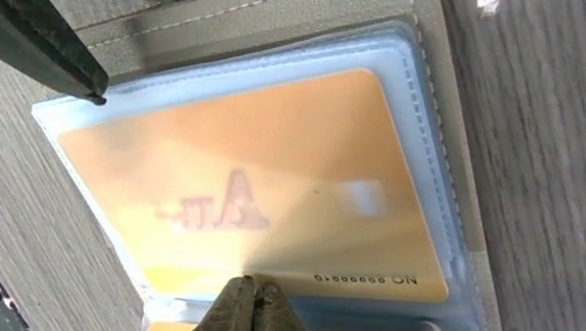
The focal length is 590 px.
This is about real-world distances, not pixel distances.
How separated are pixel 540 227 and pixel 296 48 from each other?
5.7cm

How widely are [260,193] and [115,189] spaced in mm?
41

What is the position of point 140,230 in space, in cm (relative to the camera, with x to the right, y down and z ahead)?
(-3.9, 1.7, 15.0)

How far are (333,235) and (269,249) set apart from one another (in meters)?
0.018

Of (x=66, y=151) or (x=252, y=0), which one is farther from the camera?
(x=66, y=151)

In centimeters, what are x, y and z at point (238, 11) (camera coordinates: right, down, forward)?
(-1.1, -3.0, 11.8)

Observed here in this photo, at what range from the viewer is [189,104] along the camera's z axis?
0.118 meters

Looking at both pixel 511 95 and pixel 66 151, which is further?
pixel 66 151

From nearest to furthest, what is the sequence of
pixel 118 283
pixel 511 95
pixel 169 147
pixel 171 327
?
pixel 511 95, pixel 169 147, pixel 171 327, pixel 118 283

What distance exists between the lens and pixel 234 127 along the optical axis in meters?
0.117

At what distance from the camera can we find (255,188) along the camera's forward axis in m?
0.125

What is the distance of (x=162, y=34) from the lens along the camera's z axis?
0.129 meters

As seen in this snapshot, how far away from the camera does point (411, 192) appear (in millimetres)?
110

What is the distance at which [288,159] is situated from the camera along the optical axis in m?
0.116

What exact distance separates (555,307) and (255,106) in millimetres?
72

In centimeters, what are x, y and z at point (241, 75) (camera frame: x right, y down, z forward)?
(-1.0, -1.6, 11.0)

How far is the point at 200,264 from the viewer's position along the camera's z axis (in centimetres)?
14.9

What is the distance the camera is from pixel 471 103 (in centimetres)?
10.9

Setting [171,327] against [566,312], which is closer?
[566,312]

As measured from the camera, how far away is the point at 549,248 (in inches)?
4.52

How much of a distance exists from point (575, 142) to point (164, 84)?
0.077 m

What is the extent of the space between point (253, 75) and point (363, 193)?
0.030 meters

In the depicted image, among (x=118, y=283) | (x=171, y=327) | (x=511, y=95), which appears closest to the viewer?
(x=511, y=95)
